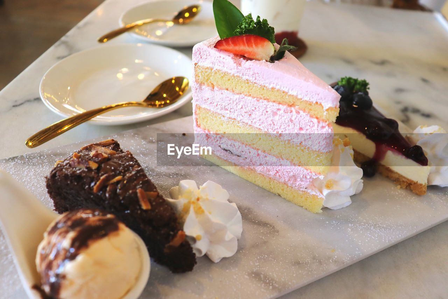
In the depth comparison of the chocolate brownie slice seen at x=120, y=198 and the white ceramic plate seen at x=113, y=81, the closer one is the chocolate brownie slice.
In the depth comparison of the vanilla ice cream scoop seen at x=89, y=256 and the pink layered cake slice seen at x=264, y=121, the closer one is the vanilla ice cream scoop.
The vanilla ice cream scoop seen at x=89, y=256 is roughly 0.05 m across.
A ruler laid along the gold spoon seen at x=151, y=101 would read about 0.14 m.
At its longest, the pink layered cake slice seen at x=264, y=121 measures roughly 0.13 m.
Comparing the cheesecake slice seen at x=378, y=139 and the white ceramic plate seen at x=113, y=81, the one that measures more along its longest axis is the white ceramic plate.
The distance between the camera and the cheesecake slice seen at x=378, y=139 comes out to 0.36 m.
